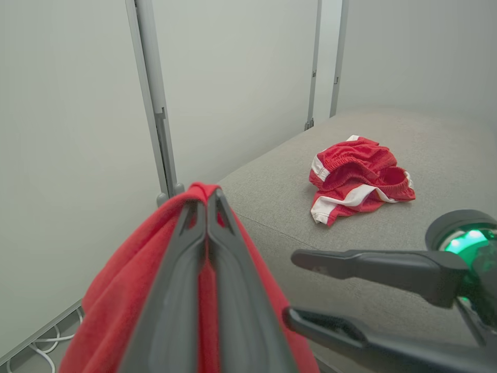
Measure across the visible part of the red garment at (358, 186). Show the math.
Physical size ≈ 13.3 cm
Edge pixels: (344, 142), (366, 211)
Size in the image = √((366 - 344)² + (211 - 142)²) = 72 px
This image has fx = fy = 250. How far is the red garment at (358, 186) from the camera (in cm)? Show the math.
Depth = focal length × physical size / size in the image = 250 × 13.3 / 72 = 46.2 cm
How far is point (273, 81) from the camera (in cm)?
112.9
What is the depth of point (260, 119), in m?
1.14
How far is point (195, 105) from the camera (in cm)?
83.0
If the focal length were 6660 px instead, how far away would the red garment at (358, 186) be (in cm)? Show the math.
Depth = focal length × physical size / size in the image = 6660 × 13.3 / 72 = 1230.2 cm
